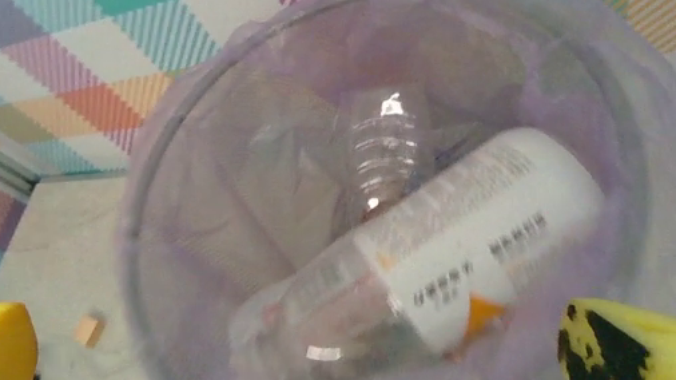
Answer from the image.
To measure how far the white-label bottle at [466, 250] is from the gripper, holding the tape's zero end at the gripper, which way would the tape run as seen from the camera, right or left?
right
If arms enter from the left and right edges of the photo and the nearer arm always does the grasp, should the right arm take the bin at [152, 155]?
no
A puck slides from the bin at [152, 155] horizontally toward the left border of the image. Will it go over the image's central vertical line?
no
